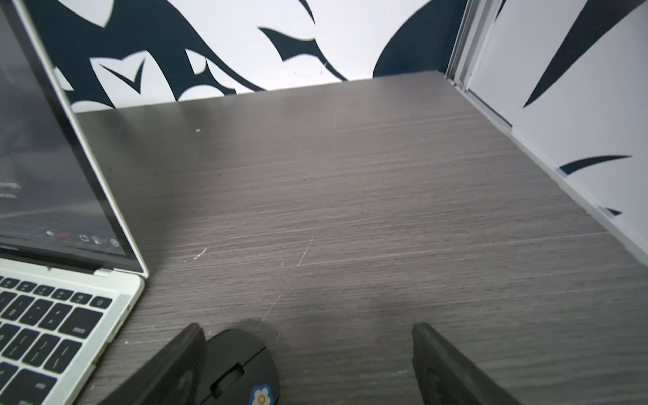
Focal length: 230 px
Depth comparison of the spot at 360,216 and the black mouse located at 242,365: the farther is the spot at 360,216.
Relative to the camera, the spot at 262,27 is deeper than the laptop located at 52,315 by 21 centimeters.
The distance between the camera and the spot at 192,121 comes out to 37 centimeters.
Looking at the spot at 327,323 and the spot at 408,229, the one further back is the spot at 408,229.
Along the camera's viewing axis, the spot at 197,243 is 20 centimeters out.
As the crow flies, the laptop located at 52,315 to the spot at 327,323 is 20 centimeters.
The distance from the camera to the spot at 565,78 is 28 centimeters.
